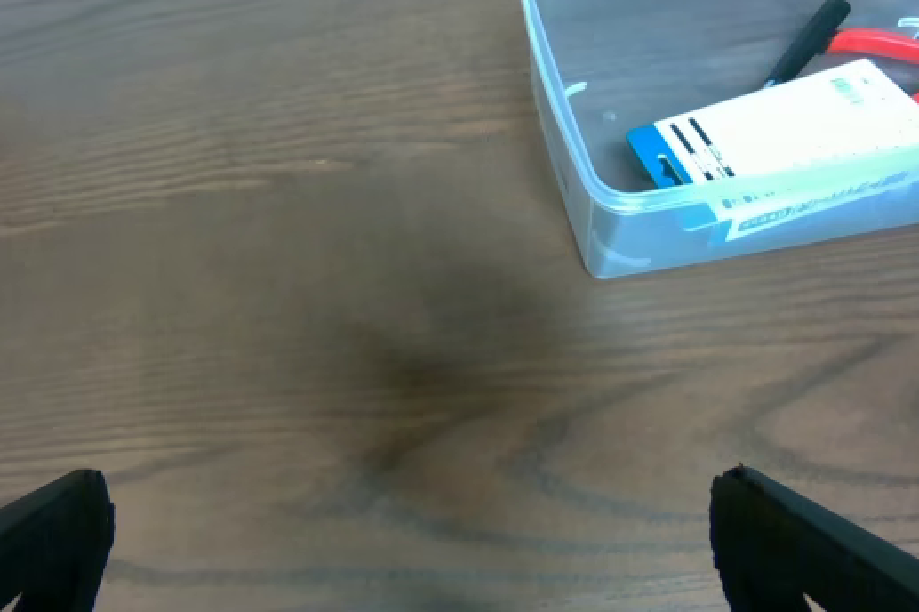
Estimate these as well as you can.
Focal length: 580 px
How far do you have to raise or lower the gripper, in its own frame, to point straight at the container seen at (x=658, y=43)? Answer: 5.1cm up.
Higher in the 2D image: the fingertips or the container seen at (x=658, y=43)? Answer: The container seen at (x=658, y=43).
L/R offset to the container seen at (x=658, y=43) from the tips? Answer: 16.6cm to the right.
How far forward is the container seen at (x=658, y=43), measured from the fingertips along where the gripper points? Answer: Roughly 38.1cm.
